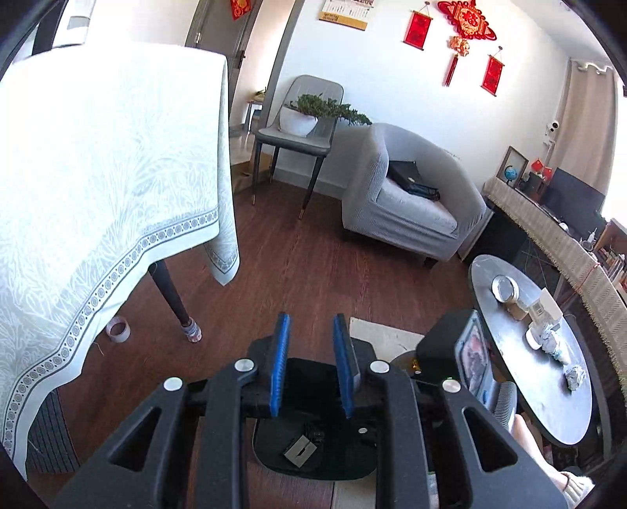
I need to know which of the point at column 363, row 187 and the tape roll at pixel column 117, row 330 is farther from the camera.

point at column 363, row 187

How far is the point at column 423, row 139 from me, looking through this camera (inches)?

52.9

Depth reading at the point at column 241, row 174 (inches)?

60.6

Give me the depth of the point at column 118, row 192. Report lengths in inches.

7.1

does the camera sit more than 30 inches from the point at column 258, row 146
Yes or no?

Yes.

